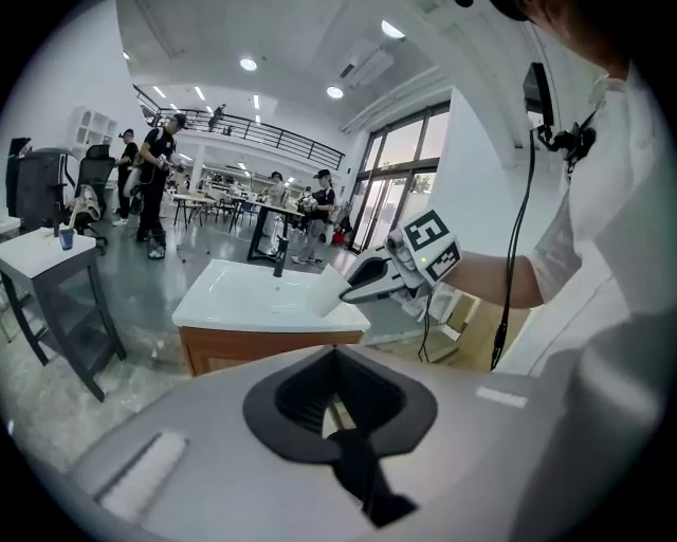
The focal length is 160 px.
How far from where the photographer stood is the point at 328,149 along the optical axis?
15.460 feet

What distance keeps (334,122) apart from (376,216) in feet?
12.808

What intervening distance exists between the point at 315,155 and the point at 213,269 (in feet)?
18.454

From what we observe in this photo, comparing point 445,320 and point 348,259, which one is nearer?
point 445,320

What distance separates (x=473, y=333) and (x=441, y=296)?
2.056 ft

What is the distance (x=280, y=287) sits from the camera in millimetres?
633

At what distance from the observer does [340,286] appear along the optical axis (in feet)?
0.863

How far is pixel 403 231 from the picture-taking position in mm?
225

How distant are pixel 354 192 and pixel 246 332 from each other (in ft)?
17.396

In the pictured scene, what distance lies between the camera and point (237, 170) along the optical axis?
13.620 feet

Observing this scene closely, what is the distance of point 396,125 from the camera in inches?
136.04

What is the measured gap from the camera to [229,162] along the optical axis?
3.901 metres

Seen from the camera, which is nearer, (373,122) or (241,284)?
(241,284)

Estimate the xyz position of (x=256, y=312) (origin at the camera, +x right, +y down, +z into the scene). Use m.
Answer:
(-0.237, 0.127, 0.435)

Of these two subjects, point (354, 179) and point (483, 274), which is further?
point (354, 179)

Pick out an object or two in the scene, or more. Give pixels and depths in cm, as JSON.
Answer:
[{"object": "counter", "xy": [249, 300], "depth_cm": 47.9}, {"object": "cup", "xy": [329, 291], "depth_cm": 26.9}]

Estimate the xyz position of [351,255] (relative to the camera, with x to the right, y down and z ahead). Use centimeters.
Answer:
(36.5, -34.8, 391.6)

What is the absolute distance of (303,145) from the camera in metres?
4.407
